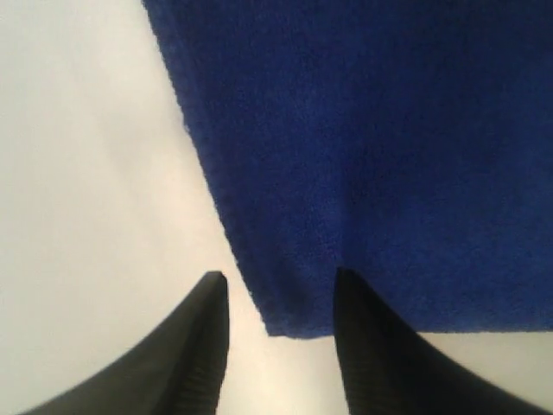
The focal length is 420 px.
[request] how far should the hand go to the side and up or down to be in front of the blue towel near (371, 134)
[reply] 26 mm to the right; 43 mm up
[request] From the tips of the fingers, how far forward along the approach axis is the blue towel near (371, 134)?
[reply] ~19 mm
